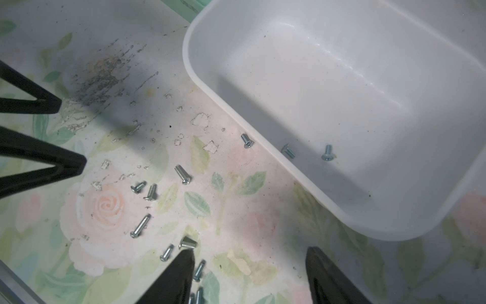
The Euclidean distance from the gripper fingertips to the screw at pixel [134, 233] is 15.4 centimeters.
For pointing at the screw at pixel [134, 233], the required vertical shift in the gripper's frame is down.
